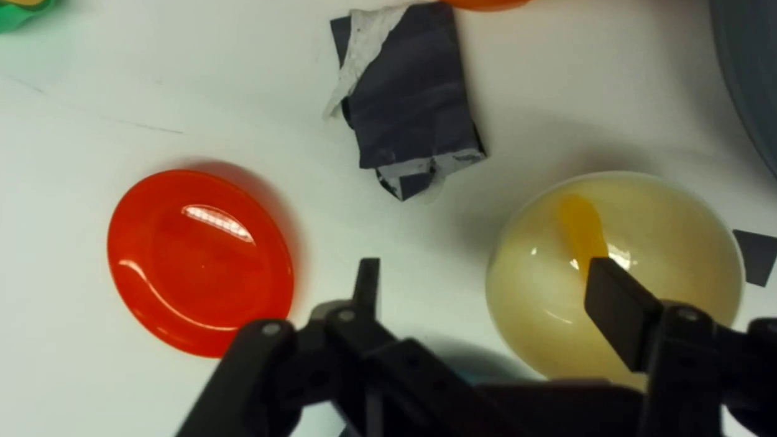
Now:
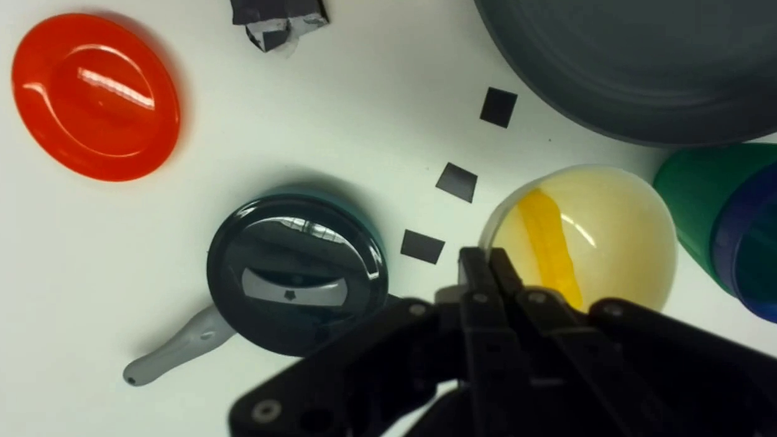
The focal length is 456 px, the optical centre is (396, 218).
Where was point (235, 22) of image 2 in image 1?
[363, 165]
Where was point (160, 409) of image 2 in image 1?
out of view
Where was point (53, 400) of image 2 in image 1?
out of view
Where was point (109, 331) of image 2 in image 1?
out of view
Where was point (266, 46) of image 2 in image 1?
[404, 194]
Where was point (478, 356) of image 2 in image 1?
on the gripper
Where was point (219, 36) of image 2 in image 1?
[341, 182]
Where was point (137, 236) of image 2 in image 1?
hidden
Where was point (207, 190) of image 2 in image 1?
hidden
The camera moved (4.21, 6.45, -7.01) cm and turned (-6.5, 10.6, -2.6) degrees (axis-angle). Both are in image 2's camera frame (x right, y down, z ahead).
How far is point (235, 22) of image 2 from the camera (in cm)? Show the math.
In image 1: (363, 165)
Lens distortion: small
Without the rotation = (363, 165) rotated by (6.5, -10.6, 2.6) degrees = (278, 105)
Shift in y = 105 - 22 = 83 px
Pixels from centre = 105 - 218 = -113 px
Depth = (focal length · move down - pixels from centre · move ahead) / shift = (456 · 6.45 - (-113) · (-7.01)) / 83 = (2941.2 - 792.13) / 83 = 2149.07 / 83 = 25.9 cm
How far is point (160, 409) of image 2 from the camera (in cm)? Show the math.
In image 1: out of view, so can't triangulate
Estimated depth ≈ 37.0 cm
